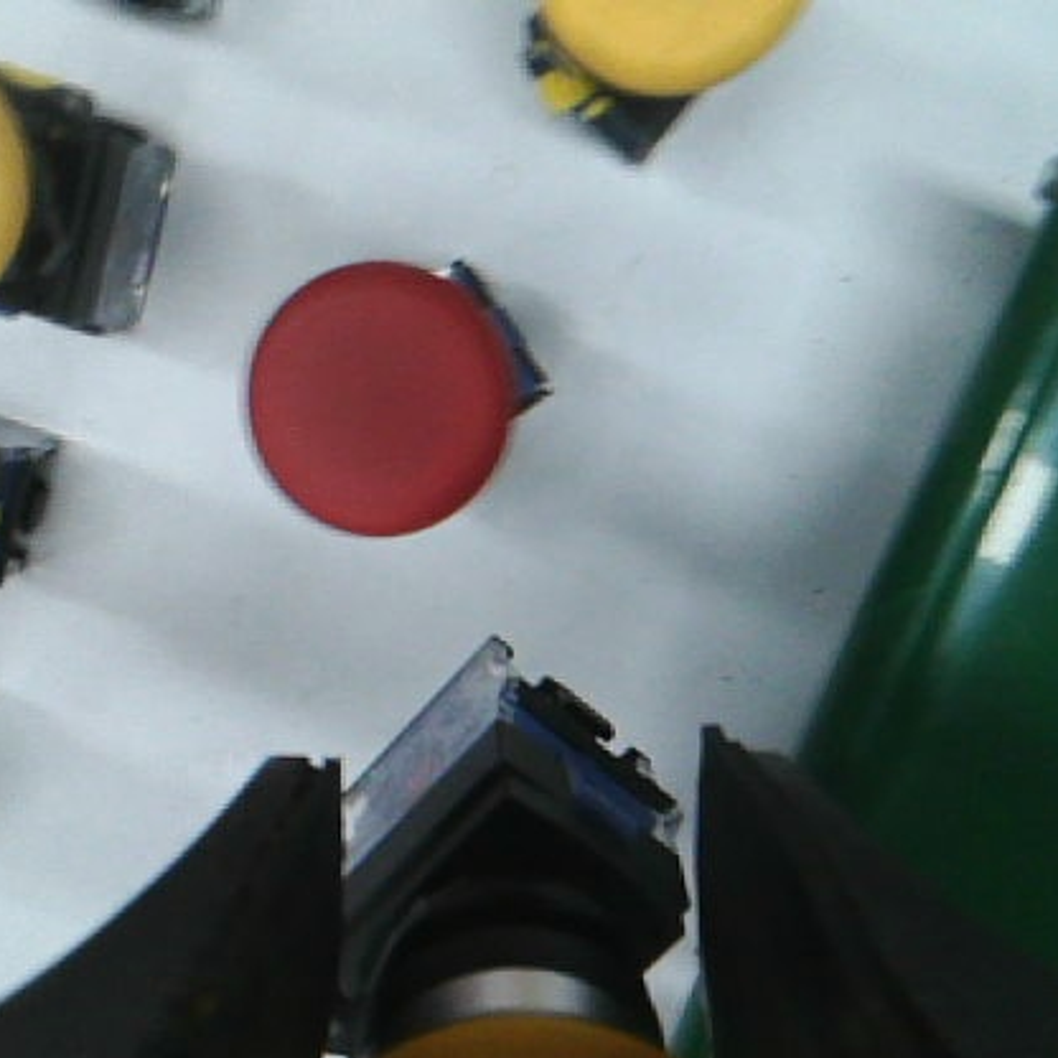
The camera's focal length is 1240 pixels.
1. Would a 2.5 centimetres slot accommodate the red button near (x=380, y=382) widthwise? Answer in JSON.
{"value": false}
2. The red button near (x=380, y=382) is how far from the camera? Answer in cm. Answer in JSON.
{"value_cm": 17.3}
